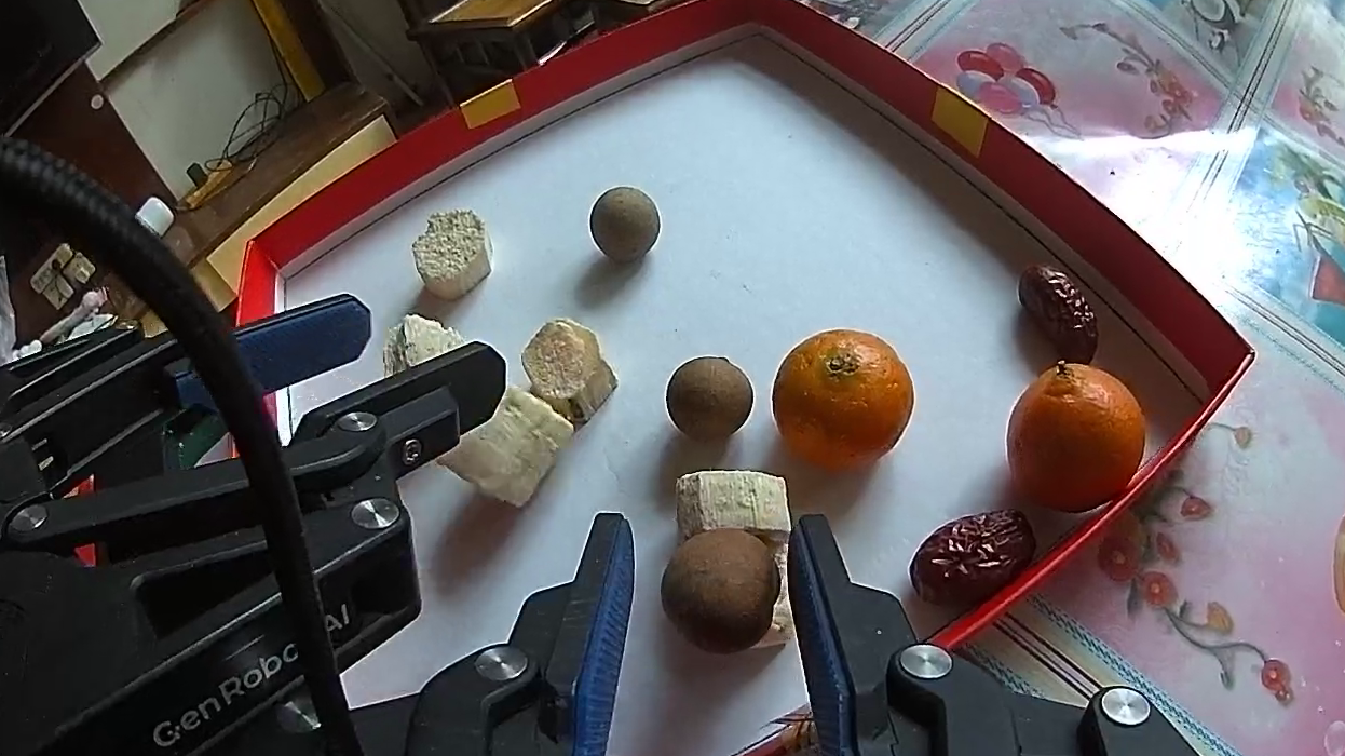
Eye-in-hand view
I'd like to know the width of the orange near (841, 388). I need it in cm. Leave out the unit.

3.2

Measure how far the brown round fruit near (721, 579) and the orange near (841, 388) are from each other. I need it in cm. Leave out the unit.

5.2

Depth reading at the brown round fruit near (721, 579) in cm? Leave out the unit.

11.9

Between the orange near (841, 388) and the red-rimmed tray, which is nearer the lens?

orange

